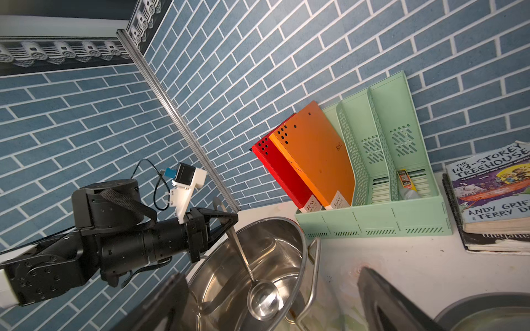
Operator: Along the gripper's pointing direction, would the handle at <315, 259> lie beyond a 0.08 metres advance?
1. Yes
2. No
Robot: 1. Yes
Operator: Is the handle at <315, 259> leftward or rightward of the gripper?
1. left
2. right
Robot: 2. right
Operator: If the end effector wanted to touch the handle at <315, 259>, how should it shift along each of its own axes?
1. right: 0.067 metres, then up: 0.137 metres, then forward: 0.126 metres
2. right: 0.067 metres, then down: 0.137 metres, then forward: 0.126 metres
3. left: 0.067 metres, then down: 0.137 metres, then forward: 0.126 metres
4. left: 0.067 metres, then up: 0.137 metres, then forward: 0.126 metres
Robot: 2. right: 0.067 metres, then down: 0.137 metres, then forward: 0.126 metres
